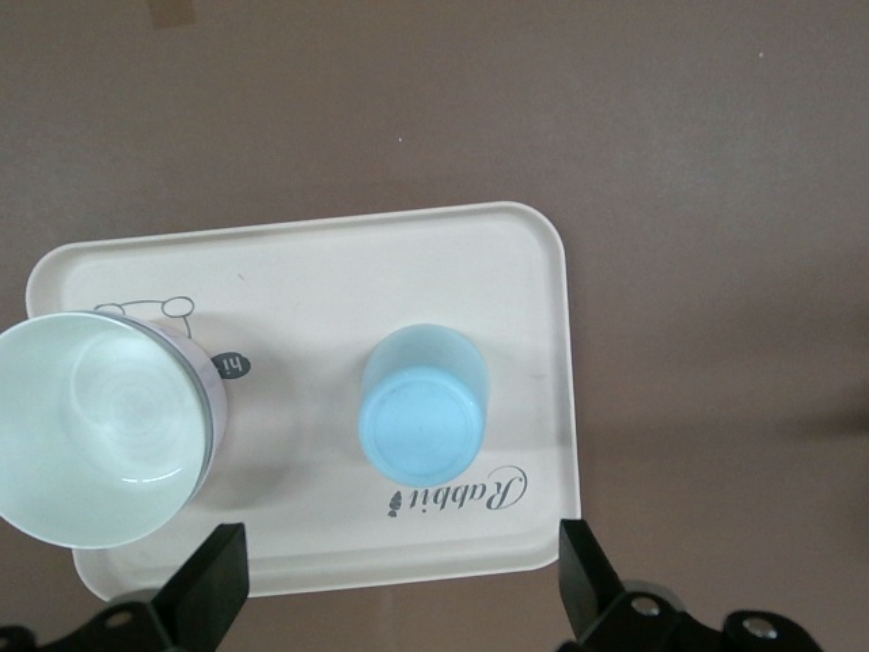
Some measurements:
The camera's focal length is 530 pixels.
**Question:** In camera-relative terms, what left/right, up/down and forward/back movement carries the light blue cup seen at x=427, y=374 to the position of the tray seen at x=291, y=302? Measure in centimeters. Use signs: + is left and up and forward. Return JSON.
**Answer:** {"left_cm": 8.1, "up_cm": 3.6, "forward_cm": 7.6}

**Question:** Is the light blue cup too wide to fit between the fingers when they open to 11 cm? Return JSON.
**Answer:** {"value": false}

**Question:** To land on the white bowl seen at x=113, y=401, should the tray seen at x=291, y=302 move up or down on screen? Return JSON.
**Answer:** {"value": "down"}

